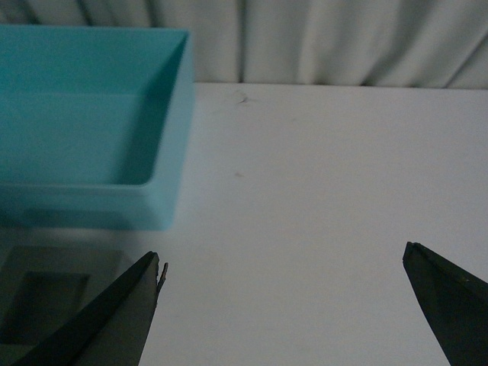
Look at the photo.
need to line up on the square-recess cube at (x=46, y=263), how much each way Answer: Left 166 mm, down 103 mm.
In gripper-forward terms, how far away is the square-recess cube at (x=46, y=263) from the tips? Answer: About 100 mm.
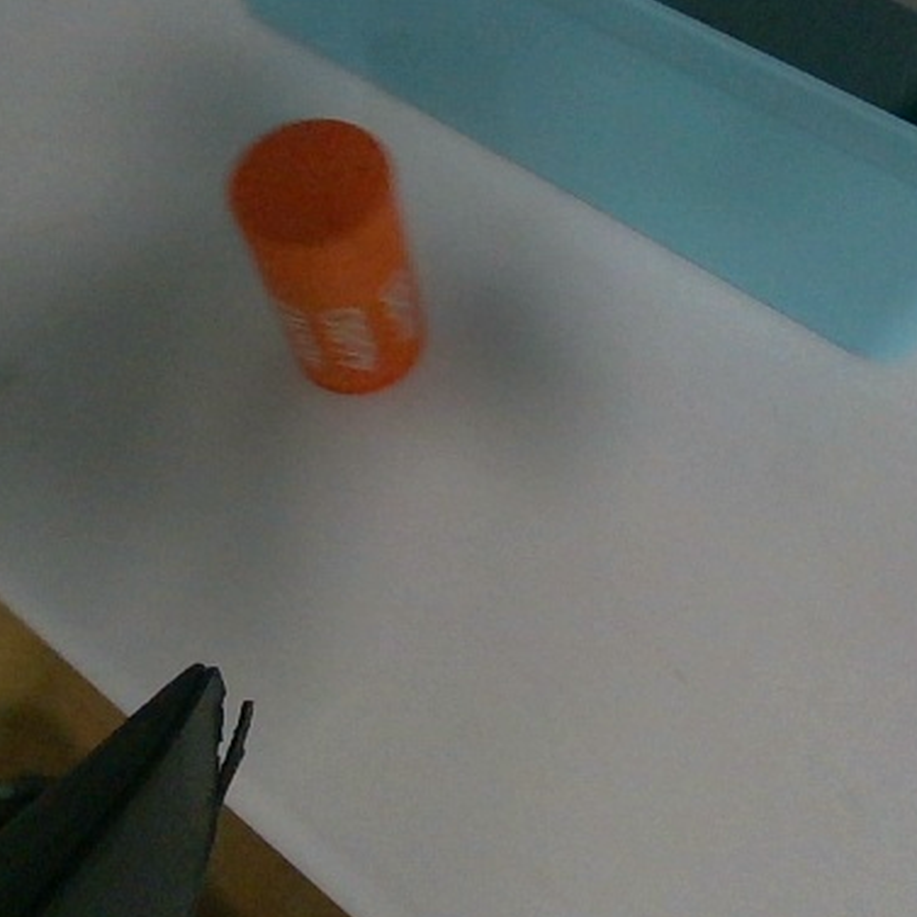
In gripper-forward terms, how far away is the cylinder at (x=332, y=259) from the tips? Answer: About 173 mm.
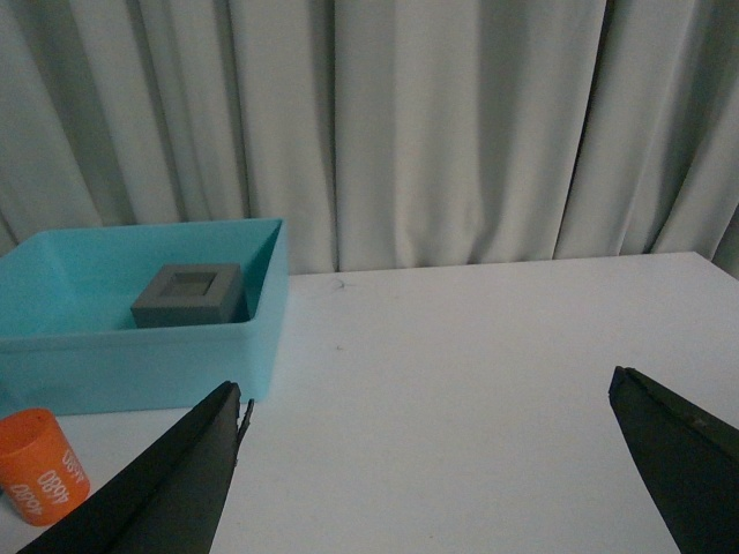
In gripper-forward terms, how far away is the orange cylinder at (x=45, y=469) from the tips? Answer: About 142 mm.
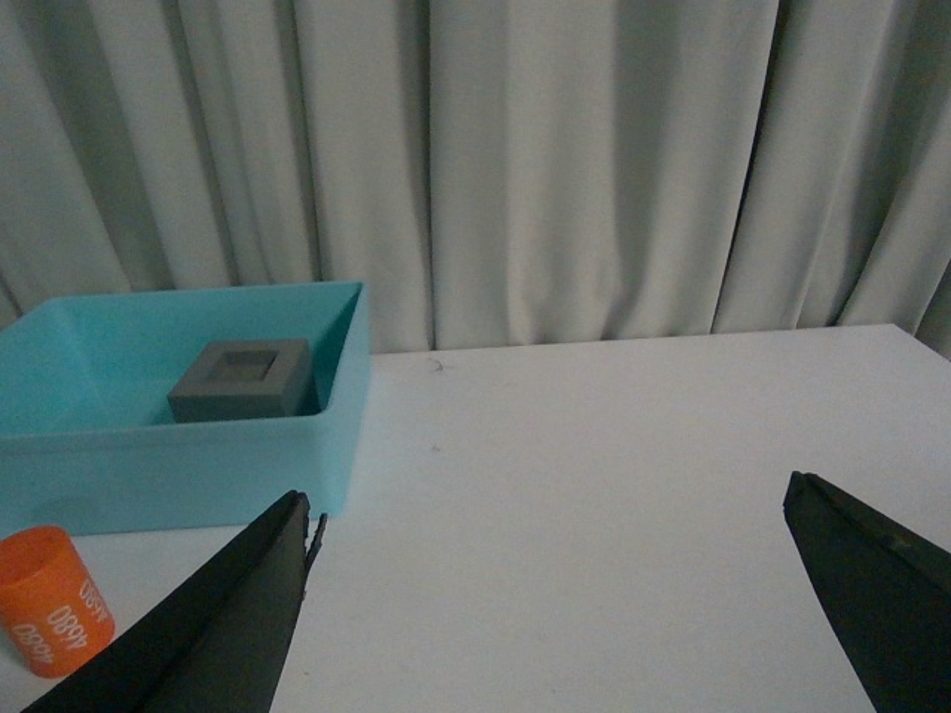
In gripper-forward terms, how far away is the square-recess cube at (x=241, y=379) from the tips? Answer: About 334 mm.
